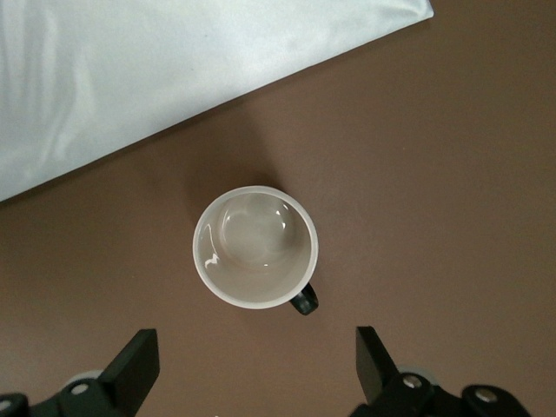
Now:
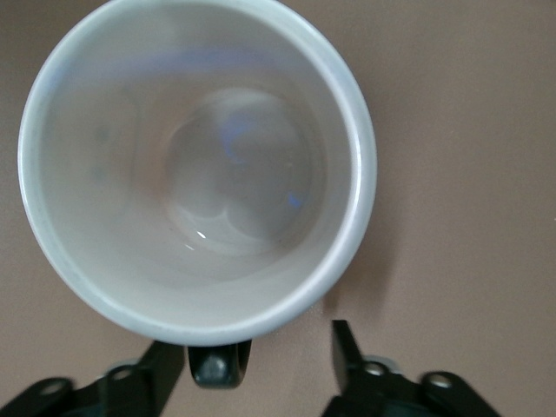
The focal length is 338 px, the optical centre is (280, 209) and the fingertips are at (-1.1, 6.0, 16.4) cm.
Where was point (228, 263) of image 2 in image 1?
[284, 267]
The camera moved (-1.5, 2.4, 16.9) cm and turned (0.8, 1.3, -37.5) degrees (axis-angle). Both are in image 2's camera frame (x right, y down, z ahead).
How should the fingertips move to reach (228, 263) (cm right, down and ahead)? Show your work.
In image 1: (284, 267)
Lens distortion: small, but the point shifts too little to triangulate reliably
Estimated depth ≈ 15.0 cm
Right of the camera = (x - centre x) * depth / focal length = (228 - 280) * 15.0 / 338 = -2.3 cm
Down from the camera = (y - centre y) * depth / focal length = (263 - 209) * 15.0 / 338 = 2.4 cm
From the fingertips = (right, down, depth) - fingertips = (-2.3, 2.4, 15.0) - (-1.1, 6.0, 16.4) = (-1.2, -3.6, -1.4) cm
Between the fingers? no
